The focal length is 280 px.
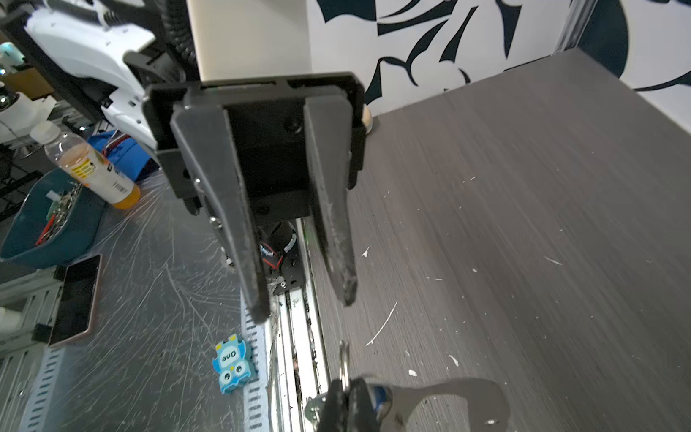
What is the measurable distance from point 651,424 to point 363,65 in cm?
72.2

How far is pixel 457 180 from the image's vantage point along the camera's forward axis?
544 millimetres

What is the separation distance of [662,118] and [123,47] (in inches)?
32.97

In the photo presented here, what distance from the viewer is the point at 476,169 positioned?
550 millimetres

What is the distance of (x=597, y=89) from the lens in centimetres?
60.7

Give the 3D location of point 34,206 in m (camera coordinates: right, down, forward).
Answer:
(-0.717, -0.020, 0.654)

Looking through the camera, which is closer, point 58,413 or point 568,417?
point 568,417

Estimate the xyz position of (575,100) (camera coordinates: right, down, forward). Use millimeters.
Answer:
(480, -223, 600)

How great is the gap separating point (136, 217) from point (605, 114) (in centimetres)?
100.6

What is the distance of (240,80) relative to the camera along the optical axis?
140 millimetres

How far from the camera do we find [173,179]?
134 mm

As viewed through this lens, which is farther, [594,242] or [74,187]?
[74,187]

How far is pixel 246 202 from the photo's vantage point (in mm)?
104

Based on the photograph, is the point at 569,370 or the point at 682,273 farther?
the point at 682,273

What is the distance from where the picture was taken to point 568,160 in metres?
0.526

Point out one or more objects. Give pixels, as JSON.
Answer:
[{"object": "blue key", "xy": [382, 398]}, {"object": "silver D-shaped keyring", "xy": [501, 413]}]

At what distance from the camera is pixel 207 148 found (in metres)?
0.110

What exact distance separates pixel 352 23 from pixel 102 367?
749 mm
